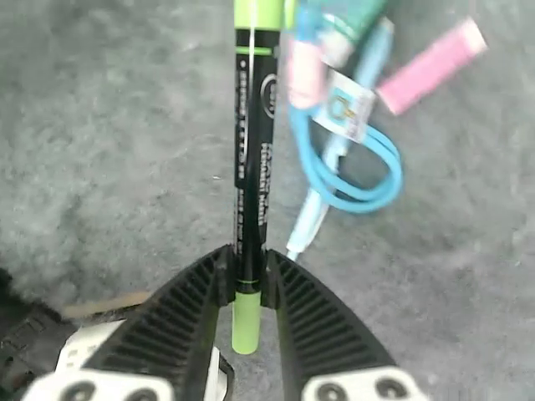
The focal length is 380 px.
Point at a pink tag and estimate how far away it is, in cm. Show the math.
Position in the image: (430, 66)
Edge pixels: (384, 102), (480, 31)
Size in pixels = sqrt((480 - 384)^2 + (102 - 31)^2) = 119 px
Real size ≈ 6.1 cm
Distance from the camera = focal length * real size / size in pixels = 380 * 6.1 / 119 = 19.5 cm
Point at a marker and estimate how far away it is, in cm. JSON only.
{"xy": [252, 150], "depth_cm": 10.9}
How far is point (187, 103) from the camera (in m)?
0.202
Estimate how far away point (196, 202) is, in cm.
21.6
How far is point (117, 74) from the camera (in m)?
0.195
